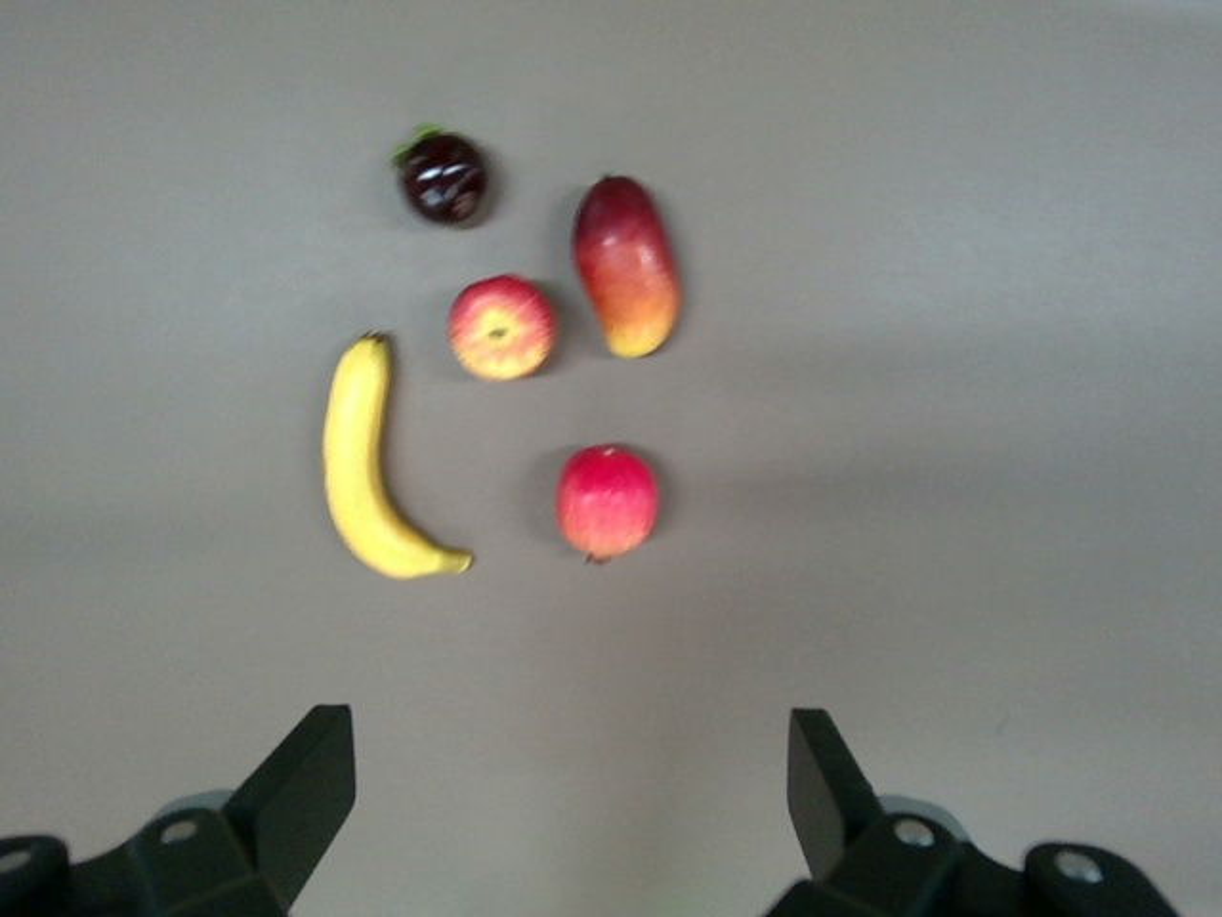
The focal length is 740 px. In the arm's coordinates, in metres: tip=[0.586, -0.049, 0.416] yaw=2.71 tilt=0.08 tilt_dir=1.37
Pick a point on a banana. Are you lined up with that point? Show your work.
Banana: at (371, 526)
Spot straight below the gripper: (593, 472)
Offset right in the picture: about -0.169 m
Offset up in the picture: about -0.042 m
Picture right, in the arm's axes = (cos(yaw), sin(yaw)) = (cos(2.71), sin(2.71)) = (-0.908, 0.418)
Picture up, in the arm's axes = (-sin(yaw), cos(yaw)) = (-0.418, -0.908)
Move = offset right * picture right + offset up * picture up = -0.169 * (-0.908, 0.418) + (-0.042) * (-0.418, -0.908) = (0.171, -0.033) m
New position = tip + move = (0.586, -0.049) + (0.171, -0.033) = (0.757, -0.082) m
Distance to move = sqrt(0.171^2 + (-0.033)^2) = 0.174 m
Lined up (within 0.02 m)? 0.174 >= 0.02, so no
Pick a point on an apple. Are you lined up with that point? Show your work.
Apple: at (503, 319)
Spot straight below the gripper: (593, 472)
Offset right in the picture: about -0.059 m
Offset up in the picture: about 0.106 m
Picture right, in the arm's axes = (cos(yaw), sin(yaw)) = (cos(2.71), sin(2.71)) = (-0.908, 0.418)
Picture up, in the arm's axes = (-sin(yaw), cos(yaw)) = (-0.418, -0.908)
Move = offset right * picture right + offset up * picture up = -0.059 * (-0.908, 0.418) + 0.106 * (-0.418, -0.908) = (0.009, -0.121) m
New position = tip + move = (0.586, -0.049) + (0.009, -0.121) = (0.595, -0.170) m
Distance to move = sqrt(0.009^2 + (-0.121)^2) = 0.121 m
Lined up (within 0.02 m)? 0.121 >= 0.02, so no
